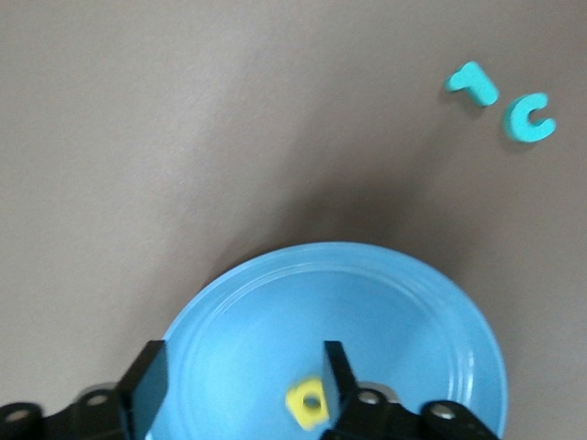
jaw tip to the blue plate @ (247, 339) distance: 0.057 m
